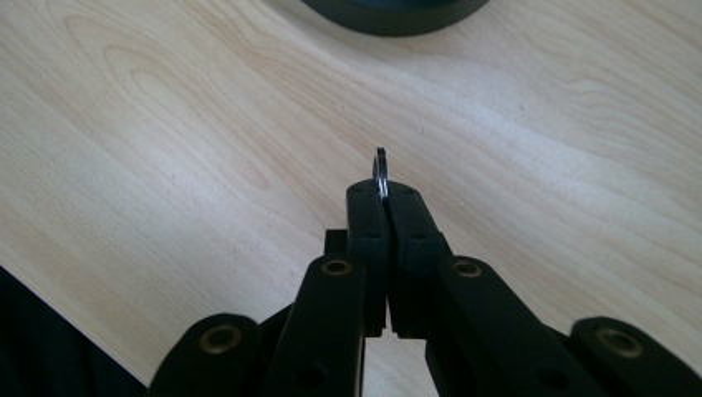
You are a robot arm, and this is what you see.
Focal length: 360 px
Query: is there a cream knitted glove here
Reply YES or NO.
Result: NO
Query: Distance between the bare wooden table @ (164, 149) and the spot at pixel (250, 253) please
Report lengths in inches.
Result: 3.1
